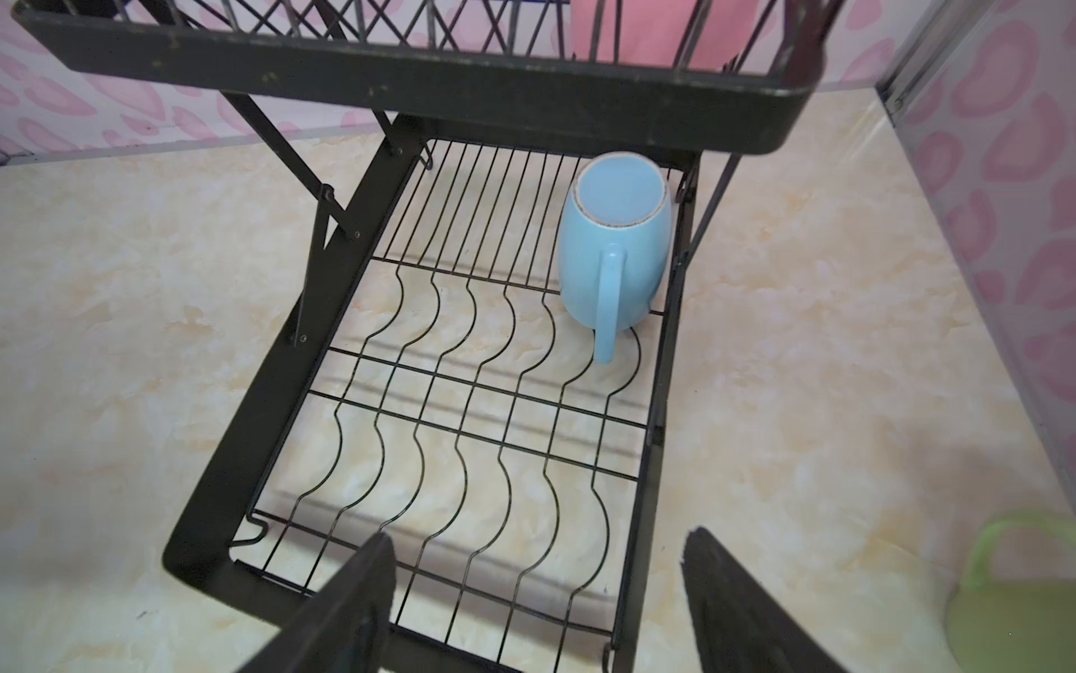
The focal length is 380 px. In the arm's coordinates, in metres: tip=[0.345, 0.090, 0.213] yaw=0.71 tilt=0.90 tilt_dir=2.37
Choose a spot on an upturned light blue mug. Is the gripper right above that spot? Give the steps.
Upturned light blue mug: at (614, 244)
Where the gripper would land: (567, 534)
Error right in the image: about 0.037 m
Error up in the image: about 0.149 m
Image right, in the arm's axes = (cos(yaw), sin(yaw)) = (cos(0.71), sin(0.71)) = (0.758, 0.652)
Image up, in the arm's axes = (-sin(yaw), cos(yaw)) = (-0.652, 0.758)
Move = error right * image right + error up * image up = 0.037 * (0.758, 0.652) + 0.149 * (-0.652, 0.758) = (-0.069, 0.137) m
Target = tip + move = (0.345, 0.090) + (-0.069, 0.137) = (0.276, 0.227) m
Length of the move = sqrt((-0.069)^2 + 0.137^2) = 0.153 m
Lined up (within 0.02 m)? 0.153 >= 0.02, so no
